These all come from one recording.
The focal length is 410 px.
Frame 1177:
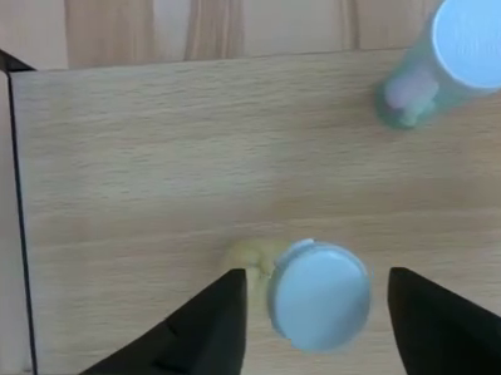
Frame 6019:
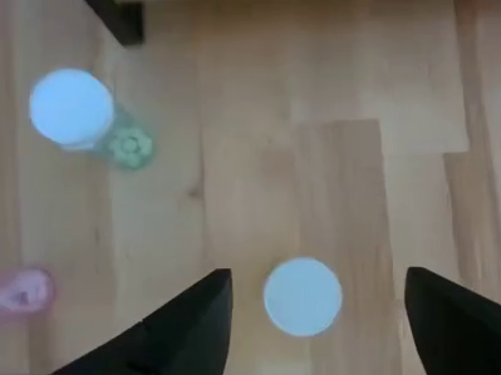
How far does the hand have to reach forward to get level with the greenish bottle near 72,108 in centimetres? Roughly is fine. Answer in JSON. {"answer_cm": 5}
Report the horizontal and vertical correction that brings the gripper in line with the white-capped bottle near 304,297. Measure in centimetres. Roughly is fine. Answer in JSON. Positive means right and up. {"right_cm": -1, "up_cm": -2}
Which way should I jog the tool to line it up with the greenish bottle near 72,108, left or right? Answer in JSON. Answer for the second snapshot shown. {"answer": "left"}
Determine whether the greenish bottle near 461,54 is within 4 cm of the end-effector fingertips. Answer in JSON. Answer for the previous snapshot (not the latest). {"answer": false}
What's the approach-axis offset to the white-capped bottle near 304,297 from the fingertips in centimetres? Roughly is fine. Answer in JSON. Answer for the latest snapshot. {"answer_cm": 3}
